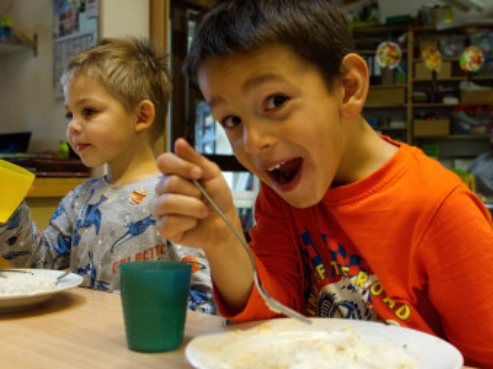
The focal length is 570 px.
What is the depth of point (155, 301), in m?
0.66
